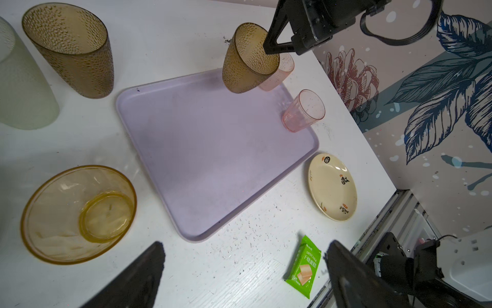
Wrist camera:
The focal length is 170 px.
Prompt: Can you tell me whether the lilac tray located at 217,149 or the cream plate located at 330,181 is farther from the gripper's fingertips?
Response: the cream plate

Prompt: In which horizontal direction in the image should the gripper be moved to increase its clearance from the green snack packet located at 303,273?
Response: left

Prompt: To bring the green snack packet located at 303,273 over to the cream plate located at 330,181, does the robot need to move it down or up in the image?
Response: up

